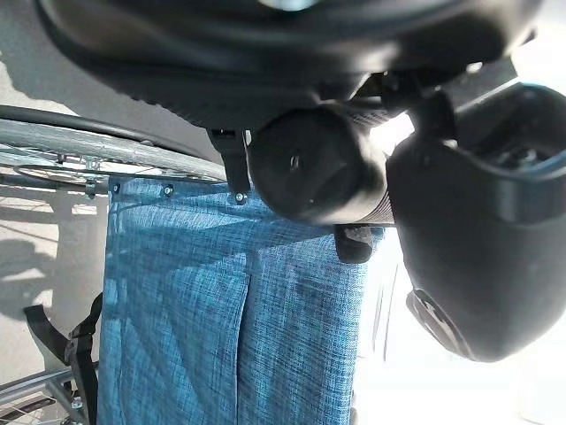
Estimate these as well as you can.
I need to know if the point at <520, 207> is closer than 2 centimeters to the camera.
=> No
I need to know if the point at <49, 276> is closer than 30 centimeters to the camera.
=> No
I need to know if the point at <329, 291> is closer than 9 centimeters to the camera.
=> No
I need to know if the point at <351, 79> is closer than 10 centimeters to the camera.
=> Yes
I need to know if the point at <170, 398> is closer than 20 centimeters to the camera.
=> No
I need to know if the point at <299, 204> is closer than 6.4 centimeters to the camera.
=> No
